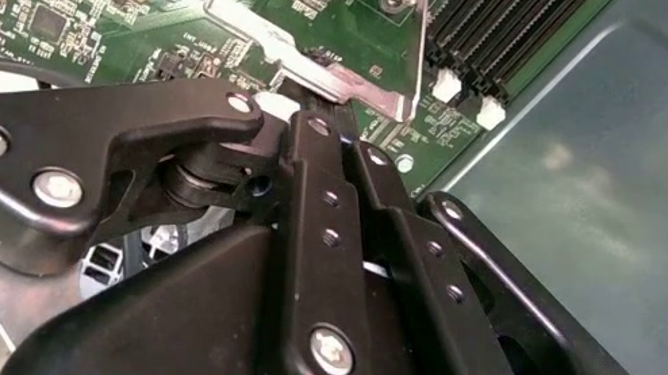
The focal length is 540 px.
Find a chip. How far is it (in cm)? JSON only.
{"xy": [46, 25], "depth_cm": 19.5}
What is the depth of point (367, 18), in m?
0.189
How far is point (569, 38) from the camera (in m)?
0.189
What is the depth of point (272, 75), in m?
0.203
